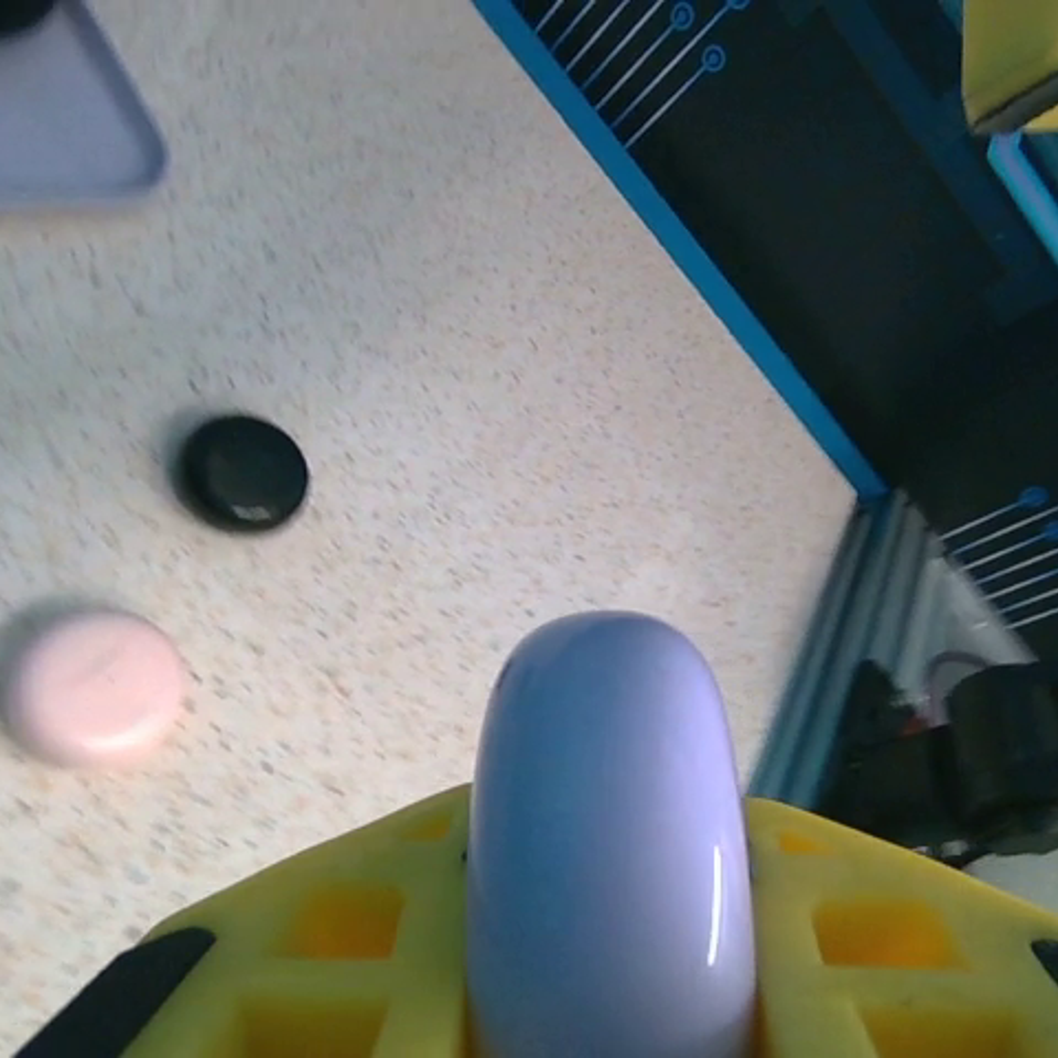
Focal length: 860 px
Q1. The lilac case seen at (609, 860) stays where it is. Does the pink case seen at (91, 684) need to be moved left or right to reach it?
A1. right

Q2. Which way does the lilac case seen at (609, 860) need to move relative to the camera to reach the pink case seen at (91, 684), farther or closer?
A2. farther

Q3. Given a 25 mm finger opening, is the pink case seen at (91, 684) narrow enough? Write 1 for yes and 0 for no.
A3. 0

